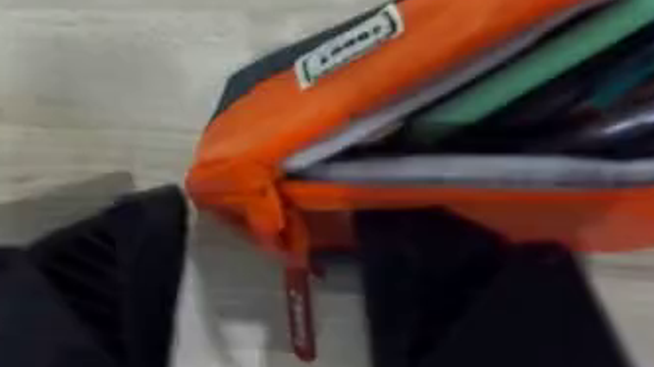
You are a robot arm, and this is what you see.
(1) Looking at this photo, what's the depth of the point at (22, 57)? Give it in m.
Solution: 0.282
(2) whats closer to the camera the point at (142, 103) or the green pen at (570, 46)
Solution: green pen at (570, 46)
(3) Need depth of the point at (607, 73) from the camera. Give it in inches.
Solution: 8.9
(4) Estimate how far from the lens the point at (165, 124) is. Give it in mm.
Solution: 279
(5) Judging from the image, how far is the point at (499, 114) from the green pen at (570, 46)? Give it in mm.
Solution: 31
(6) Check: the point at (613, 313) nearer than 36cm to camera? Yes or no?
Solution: Yes
